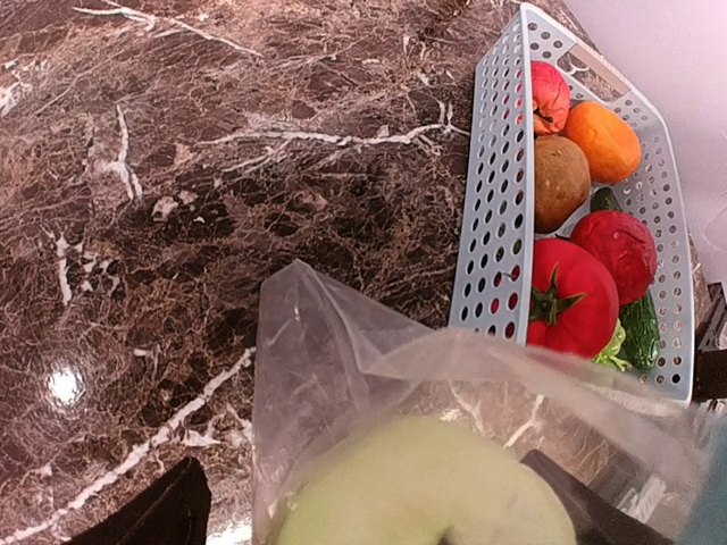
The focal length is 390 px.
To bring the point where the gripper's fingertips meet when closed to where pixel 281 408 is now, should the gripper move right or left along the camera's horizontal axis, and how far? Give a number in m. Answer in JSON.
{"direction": "left", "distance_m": 0.042}

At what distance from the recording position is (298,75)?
251 millimetres

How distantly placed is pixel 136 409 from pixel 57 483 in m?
0.070

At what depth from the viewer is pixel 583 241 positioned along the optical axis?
0.237m

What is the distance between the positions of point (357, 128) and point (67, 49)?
0.746ft

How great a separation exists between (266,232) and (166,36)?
17.0cm

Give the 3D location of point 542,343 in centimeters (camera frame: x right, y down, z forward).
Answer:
(9.7, 3.6, 18.3)

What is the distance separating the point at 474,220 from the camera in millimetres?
246

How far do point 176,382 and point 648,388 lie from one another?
340mm

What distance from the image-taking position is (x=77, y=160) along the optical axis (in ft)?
0.621

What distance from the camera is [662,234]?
0.270 meters

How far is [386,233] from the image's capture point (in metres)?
0.247

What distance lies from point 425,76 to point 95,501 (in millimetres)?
376

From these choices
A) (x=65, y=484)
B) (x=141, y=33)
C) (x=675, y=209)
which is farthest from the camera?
(x=675, y=209)

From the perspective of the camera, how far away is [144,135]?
0.207 metres

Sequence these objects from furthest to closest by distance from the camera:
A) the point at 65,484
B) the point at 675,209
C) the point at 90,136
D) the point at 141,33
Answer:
the point at 675,209, the point at 141,33, the point at 90,136, the point at 65,484

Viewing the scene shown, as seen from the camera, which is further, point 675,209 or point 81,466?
point 675,209

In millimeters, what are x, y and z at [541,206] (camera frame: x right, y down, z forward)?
(130, -47, 246)

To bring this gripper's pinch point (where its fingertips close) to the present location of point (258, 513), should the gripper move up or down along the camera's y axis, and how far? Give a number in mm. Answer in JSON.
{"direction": "down", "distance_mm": 79}

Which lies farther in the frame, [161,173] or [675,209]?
[675,209]

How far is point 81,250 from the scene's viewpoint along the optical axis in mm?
182

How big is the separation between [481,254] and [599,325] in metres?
0.082

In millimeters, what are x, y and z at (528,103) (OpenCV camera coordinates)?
(105, -102, 204)

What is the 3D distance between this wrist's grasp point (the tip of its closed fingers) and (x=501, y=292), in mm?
132

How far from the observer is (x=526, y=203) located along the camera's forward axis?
0.605ft

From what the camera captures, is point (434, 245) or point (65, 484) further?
point (434, 245)

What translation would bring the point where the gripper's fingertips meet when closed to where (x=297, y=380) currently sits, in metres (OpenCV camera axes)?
(-0.034, 0.005, 0.116)
